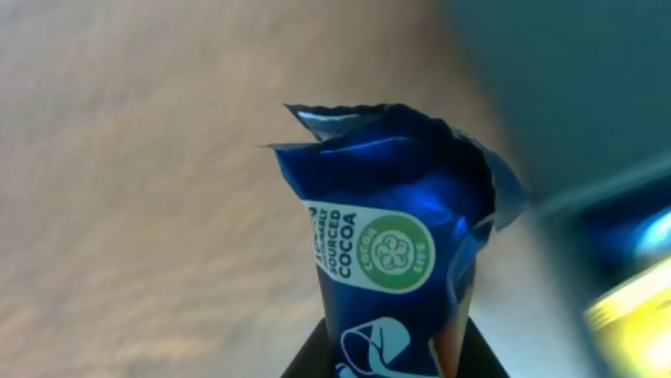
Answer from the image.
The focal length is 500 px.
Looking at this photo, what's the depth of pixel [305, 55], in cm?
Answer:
25.9 cm
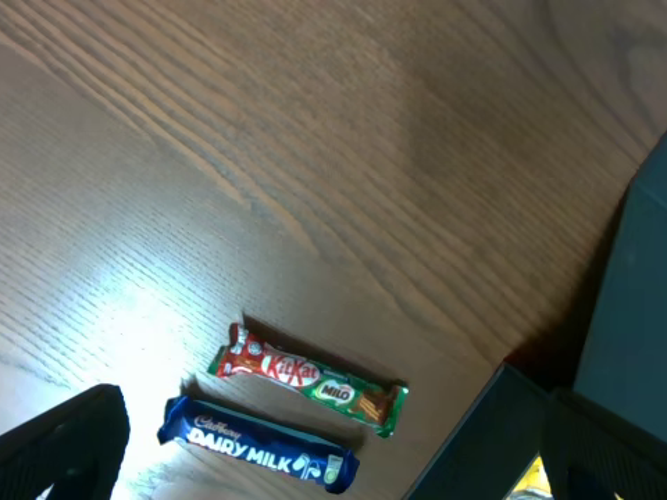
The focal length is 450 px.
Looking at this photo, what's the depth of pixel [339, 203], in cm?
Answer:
32.3 cm
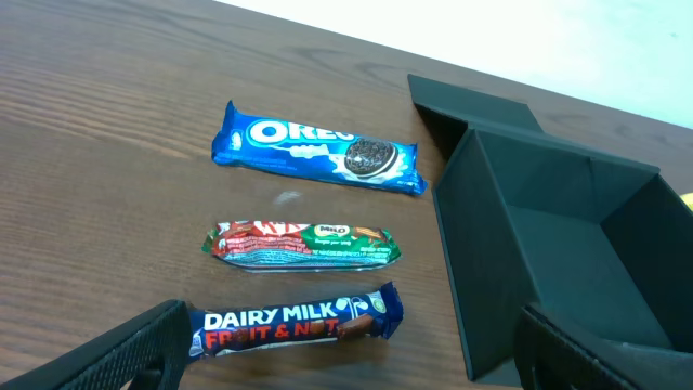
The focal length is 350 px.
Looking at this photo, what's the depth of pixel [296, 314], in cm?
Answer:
20.1 cm
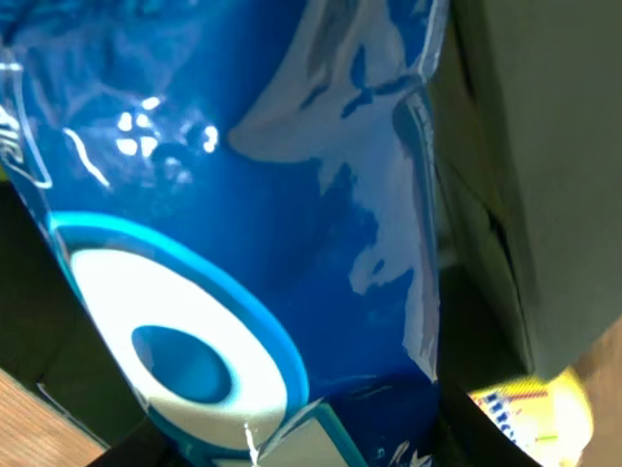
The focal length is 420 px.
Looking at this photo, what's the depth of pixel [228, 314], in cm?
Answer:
5.3 cm
